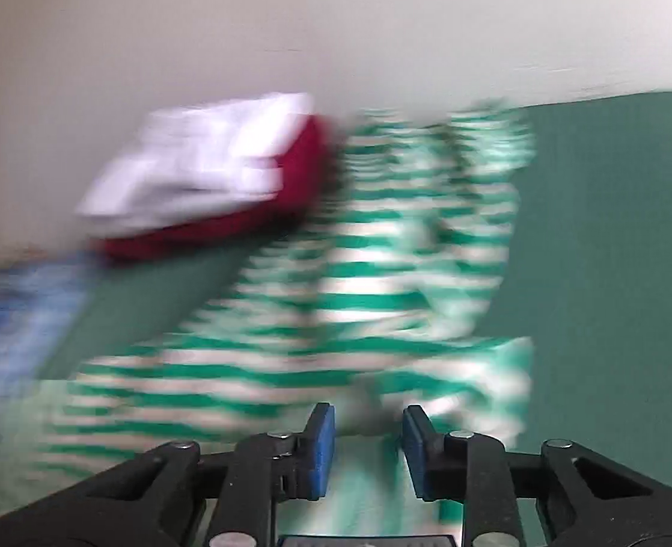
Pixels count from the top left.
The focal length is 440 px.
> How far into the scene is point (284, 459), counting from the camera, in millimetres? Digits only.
87
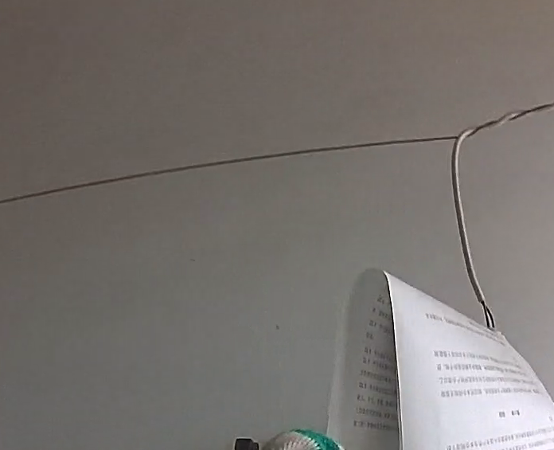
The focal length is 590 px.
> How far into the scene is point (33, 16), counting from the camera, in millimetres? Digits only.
1007
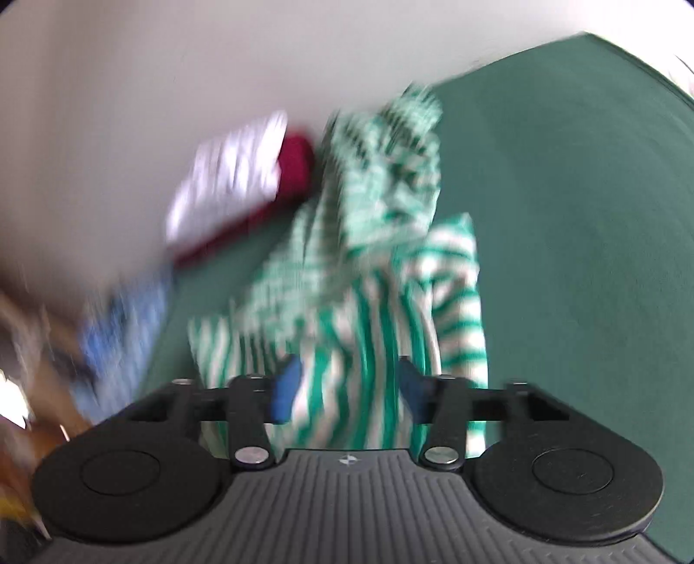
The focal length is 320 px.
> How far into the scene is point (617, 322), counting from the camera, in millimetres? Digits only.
120
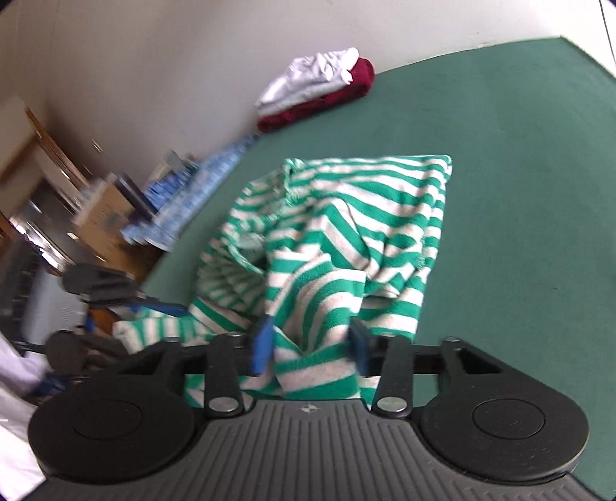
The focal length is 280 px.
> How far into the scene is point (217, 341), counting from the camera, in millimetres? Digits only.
86
